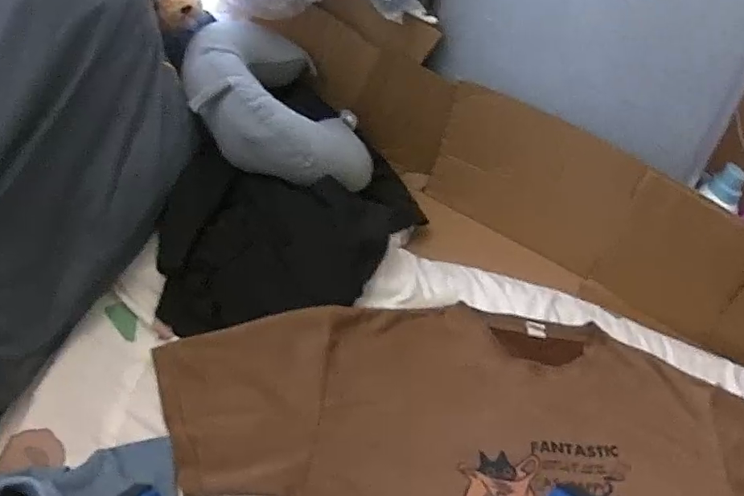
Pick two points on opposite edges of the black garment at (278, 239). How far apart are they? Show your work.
Real span: about 26.3 cm
Endpoints: (159, 234), (387, 244)
Apparent span = sqrt((387 - 159)^2 + (244 - 234)^2) = 228 px
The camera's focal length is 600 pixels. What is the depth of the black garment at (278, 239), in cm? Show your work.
Depth = focal length * real span / apparent span = 600 * 26.3 / 228 = 69.2 cm
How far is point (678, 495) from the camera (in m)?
0.617
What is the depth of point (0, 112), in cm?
41.7
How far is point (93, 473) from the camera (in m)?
0.504
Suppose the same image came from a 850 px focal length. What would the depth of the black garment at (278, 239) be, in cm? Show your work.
Depth = focal length * real span / apparent span = 850 * 26.3 / 228 = 98.0 cm
